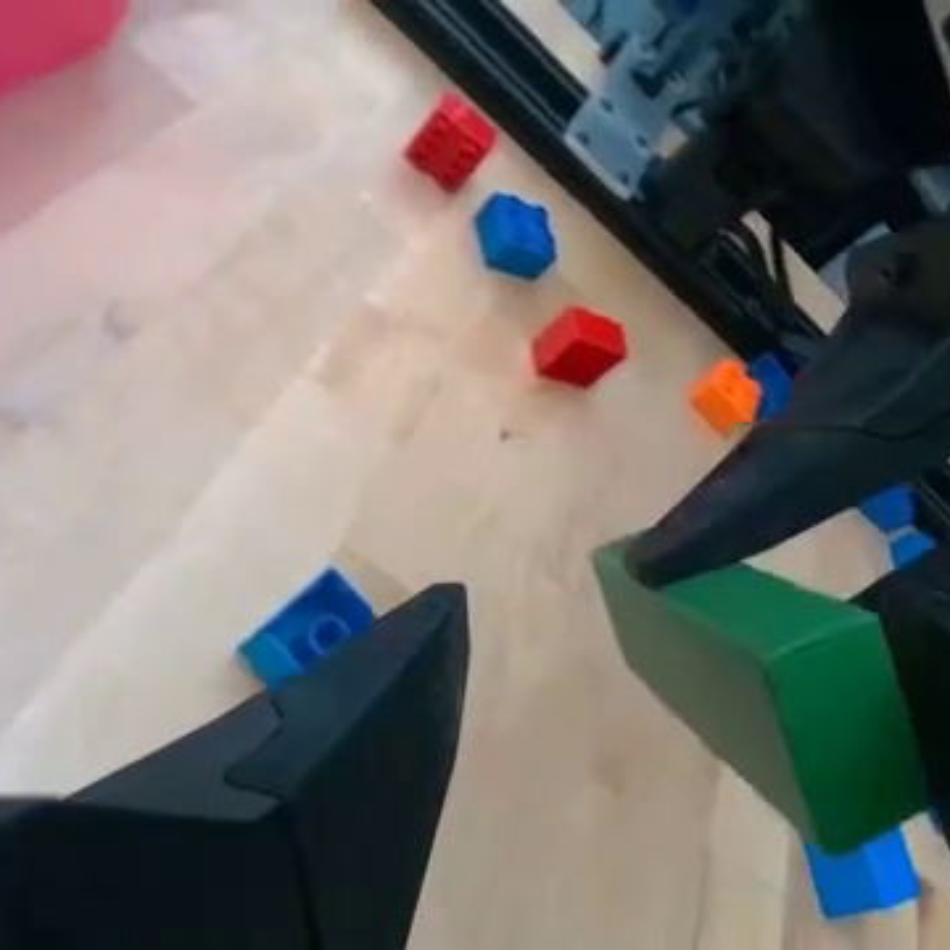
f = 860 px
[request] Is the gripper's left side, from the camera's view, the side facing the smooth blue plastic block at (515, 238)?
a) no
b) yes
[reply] b
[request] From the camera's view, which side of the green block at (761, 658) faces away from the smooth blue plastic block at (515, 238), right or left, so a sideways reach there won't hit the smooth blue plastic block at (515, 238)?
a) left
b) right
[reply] b
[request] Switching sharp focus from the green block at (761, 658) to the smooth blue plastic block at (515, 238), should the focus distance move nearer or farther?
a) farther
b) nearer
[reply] a
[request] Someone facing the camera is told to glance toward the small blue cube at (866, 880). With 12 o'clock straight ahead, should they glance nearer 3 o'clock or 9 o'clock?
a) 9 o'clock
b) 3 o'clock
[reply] a
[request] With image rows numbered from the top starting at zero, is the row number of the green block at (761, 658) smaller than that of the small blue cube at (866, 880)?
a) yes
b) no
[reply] a
